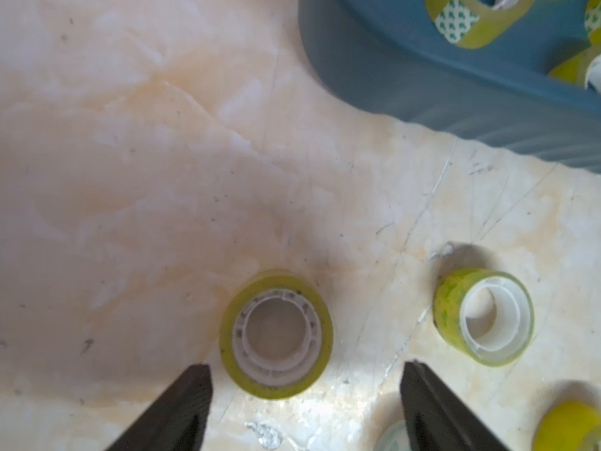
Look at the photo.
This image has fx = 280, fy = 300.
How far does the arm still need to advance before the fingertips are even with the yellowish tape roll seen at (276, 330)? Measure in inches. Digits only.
1.2
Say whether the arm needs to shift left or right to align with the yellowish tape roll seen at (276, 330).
left
